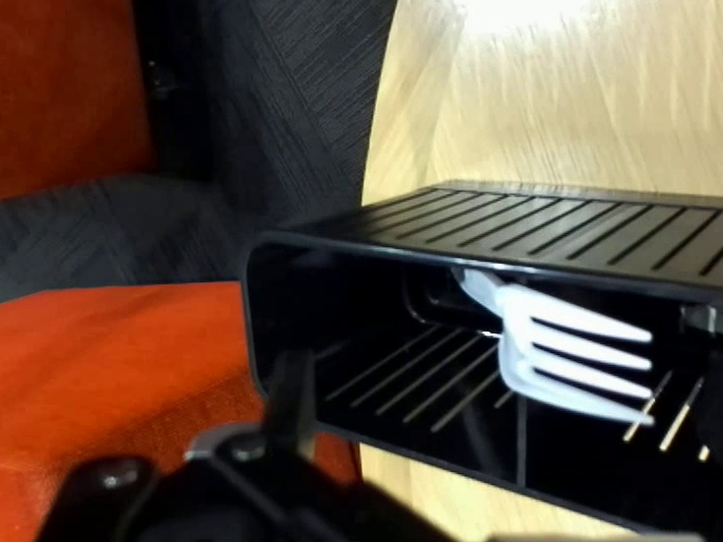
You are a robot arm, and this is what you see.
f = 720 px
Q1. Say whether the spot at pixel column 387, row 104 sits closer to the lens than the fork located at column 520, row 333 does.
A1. No.

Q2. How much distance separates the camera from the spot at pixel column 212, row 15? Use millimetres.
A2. 1099

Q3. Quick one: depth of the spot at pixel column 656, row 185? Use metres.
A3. 0.25

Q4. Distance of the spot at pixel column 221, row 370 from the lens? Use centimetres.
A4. 60

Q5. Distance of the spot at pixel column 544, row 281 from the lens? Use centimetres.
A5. 17

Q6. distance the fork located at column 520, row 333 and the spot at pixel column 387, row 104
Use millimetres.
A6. 165

